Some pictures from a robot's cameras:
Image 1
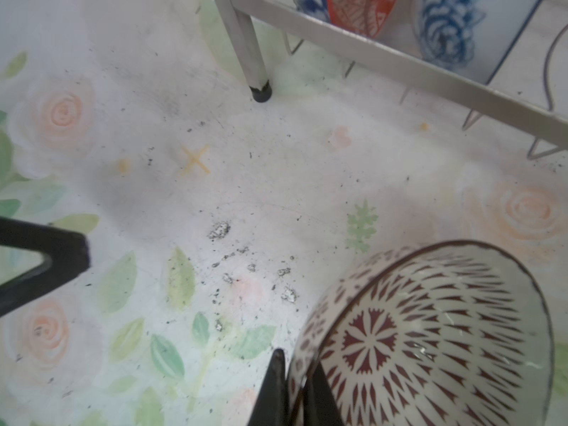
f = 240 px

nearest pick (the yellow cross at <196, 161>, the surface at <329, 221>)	surface at <329, 221>
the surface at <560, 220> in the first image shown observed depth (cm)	14.9
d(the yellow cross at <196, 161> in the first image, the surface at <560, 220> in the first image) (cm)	26.2
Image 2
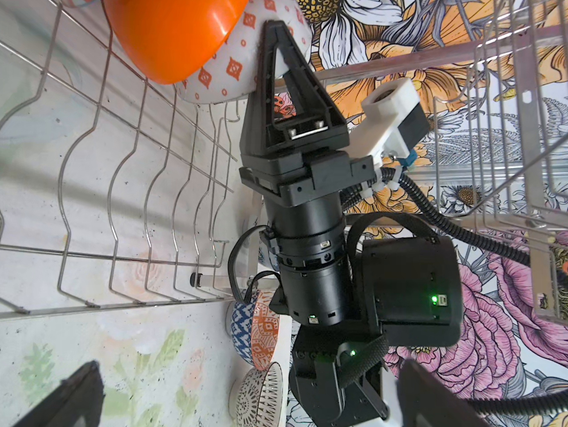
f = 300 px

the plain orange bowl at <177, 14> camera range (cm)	15.3
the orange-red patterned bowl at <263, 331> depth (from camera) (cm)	48.5
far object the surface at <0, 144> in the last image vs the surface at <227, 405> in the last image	surface at <227, 405> in the last image
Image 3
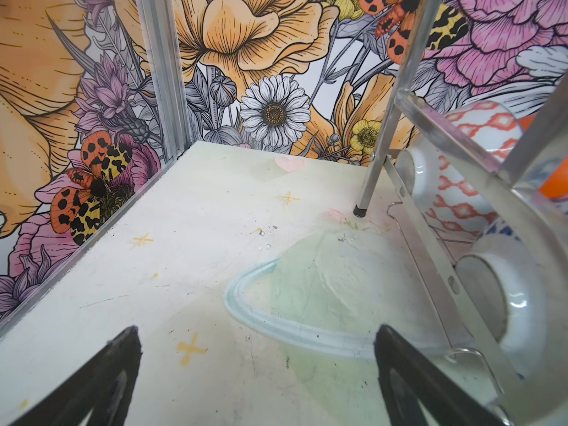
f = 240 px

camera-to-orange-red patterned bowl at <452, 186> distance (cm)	20.5
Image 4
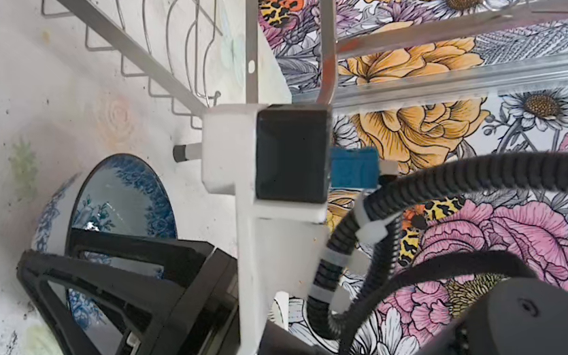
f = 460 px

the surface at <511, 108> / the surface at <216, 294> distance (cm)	87.7
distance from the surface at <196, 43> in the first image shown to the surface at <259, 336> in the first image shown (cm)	23.5
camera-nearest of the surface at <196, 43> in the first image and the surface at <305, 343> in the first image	surface at <305, 343> in the first image
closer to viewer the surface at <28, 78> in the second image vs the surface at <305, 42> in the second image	surface at <28, 78> in the second image
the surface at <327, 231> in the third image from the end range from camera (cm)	22.0
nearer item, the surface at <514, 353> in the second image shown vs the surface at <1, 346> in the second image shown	surface at <1, 346> in the second image shown
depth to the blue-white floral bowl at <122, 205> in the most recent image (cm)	27.5
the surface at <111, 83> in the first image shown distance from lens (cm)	22.8
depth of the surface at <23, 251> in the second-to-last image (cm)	23.0
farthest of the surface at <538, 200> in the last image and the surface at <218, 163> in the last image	surface at <538, 200> in the last image
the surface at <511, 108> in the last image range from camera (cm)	94.1
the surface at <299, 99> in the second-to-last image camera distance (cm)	41.1
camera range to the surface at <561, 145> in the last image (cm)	90.2
